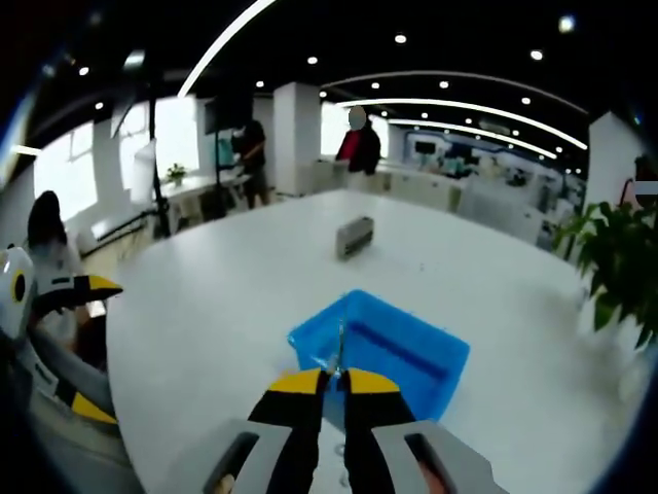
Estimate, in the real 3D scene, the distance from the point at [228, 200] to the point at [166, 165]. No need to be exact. Somewhere around 90 in.
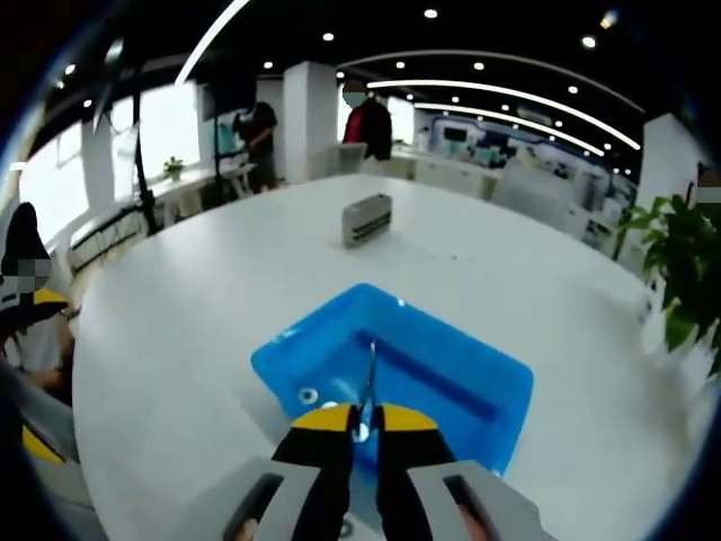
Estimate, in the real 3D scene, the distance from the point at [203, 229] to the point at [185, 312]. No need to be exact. Somewhere around 13 in.
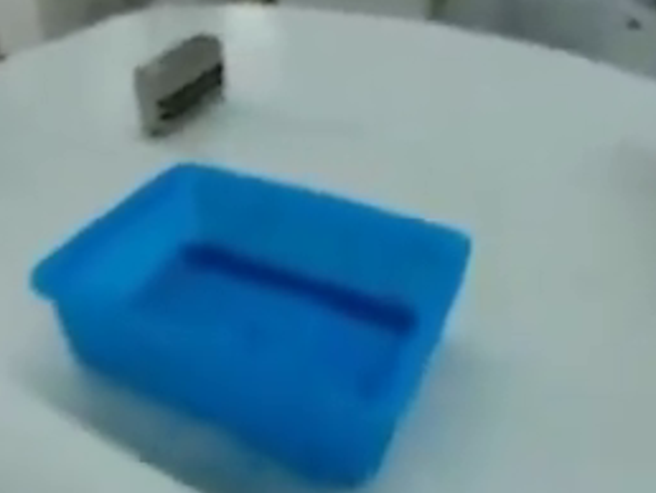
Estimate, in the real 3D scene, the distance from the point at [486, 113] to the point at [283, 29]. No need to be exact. Somewhere around 17 in.
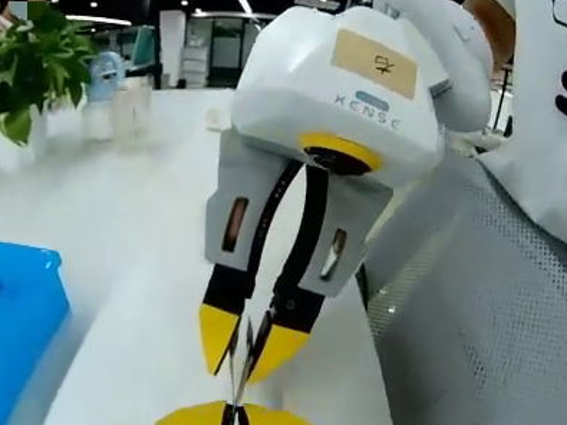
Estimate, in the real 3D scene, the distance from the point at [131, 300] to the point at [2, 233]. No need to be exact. Somewhere around 9 in.
